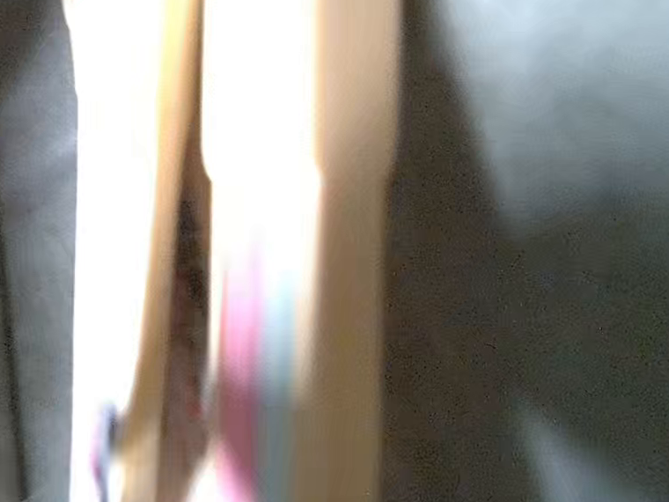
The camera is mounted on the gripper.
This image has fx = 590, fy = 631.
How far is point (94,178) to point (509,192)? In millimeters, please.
Best guess: 61 mm.
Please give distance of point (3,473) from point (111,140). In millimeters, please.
Roughly 121 mm.
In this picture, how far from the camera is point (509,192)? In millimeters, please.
About 74 mm from the camera.
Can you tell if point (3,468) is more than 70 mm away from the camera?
Yep.
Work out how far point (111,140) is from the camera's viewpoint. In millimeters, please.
Around 91 mm.
